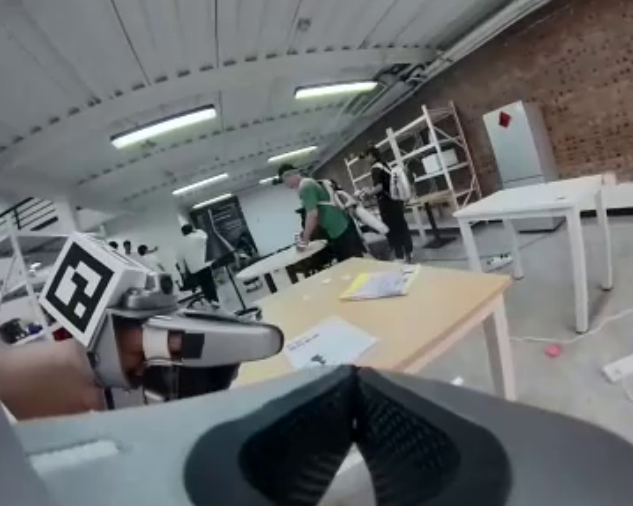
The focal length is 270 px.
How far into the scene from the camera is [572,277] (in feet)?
4.63

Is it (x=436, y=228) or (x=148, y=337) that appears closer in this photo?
(x=148, y=337)

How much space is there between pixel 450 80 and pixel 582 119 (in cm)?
198.0

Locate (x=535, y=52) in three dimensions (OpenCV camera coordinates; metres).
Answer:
(2.380, -2.258, 1.901)

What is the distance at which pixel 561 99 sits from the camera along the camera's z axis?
6.215ft

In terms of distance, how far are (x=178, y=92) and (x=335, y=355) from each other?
2914 millimetres

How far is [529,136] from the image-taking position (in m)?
2.02

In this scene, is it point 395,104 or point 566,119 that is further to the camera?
point 395,104

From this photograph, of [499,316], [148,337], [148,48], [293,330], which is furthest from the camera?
[148,48]

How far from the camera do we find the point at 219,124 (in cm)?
371.3

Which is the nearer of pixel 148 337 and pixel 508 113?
pixel 148 337

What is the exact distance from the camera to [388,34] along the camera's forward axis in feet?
8.43

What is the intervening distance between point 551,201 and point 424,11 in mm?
2754

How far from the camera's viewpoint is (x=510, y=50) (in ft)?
7.06

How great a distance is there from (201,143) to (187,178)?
49.99 inches

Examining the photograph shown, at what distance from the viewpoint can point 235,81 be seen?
2483 mm

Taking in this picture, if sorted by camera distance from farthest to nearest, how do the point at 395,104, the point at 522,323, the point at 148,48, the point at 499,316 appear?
the point at 395,104 > the point at 148,48 > the point at 522,323 > the point at 499,316

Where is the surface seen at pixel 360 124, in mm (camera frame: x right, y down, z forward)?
(894, -2742, 5231)

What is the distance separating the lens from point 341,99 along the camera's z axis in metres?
4.32

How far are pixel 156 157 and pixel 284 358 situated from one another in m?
4.54

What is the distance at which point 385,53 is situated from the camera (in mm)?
2904

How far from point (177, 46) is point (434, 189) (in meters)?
4.17

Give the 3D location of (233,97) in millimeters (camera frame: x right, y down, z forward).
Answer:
(-1121, -1987, 3121)
